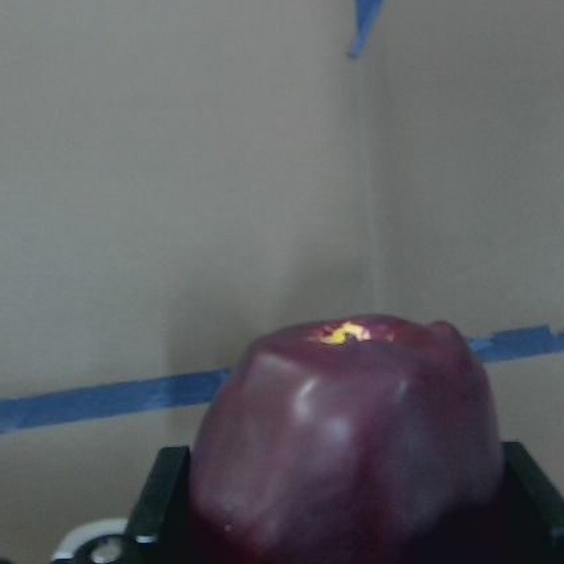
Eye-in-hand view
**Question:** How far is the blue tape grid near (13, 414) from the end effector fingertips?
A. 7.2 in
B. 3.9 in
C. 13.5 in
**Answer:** B.

